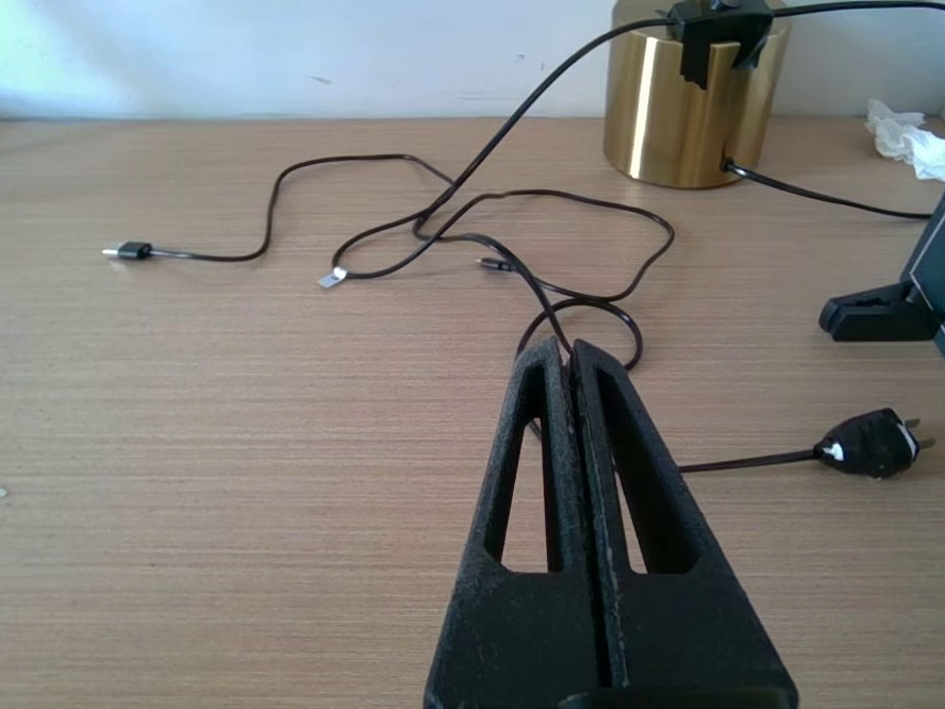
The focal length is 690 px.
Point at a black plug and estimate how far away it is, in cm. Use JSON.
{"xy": [872, 445], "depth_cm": 33.2}
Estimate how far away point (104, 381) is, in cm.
38.1
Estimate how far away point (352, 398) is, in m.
0.371
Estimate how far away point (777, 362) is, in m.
0.391
